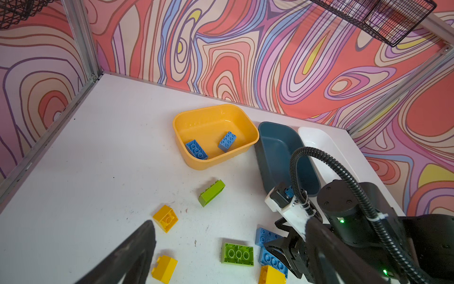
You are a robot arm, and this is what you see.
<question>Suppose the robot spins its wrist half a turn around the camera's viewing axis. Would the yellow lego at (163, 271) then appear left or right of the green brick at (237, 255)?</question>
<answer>right</answer>
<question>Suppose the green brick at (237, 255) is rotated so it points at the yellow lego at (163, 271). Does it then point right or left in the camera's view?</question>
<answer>left</answer>
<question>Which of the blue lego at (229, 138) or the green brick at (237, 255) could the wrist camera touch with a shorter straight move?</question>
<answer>the green brick</answer>
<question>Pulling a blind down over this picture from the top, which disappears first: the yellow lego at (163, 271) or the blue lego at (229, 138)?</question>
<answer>the blue lego</answer>
